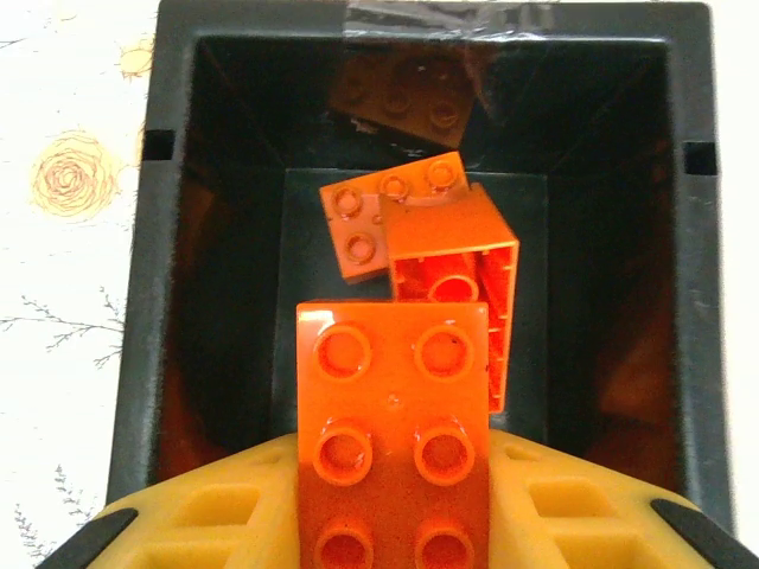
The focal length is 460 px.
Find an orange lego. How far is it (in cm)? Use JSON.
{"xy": [394, 485], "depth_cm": 7.4}
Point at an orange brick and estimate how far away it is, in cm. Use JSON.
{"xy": [433, 180], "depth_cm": 14.3}
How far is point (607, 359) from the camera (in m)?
0.119
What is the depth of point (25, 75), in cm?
18.8
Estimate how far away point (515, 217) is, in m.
0.169
